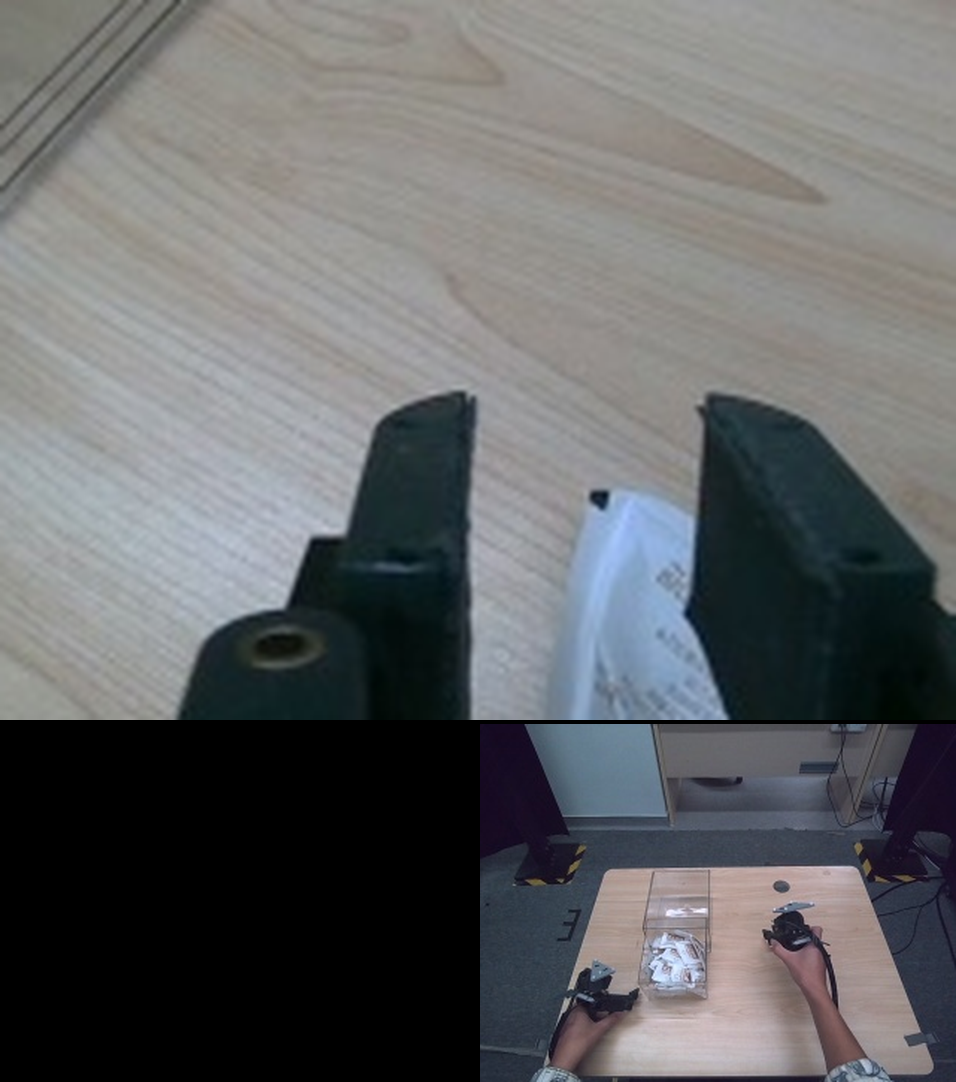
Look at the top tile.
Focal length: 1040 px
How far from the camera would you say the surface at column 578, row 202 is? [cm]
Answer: Its depth is about 20.7 centimeters.
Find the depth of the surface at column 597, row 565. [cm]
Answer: 15.9 centimeters or so.
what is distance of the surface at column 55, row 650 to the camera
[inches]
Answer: 6.6 inches.
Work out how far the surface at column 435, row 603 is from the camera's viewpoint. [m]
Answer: Depth: 0.074 meters.
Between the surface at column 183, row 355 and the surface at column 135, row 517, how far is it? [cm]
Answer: 3.3 centimeters
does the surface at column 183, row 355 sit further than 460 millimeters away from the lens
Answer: No
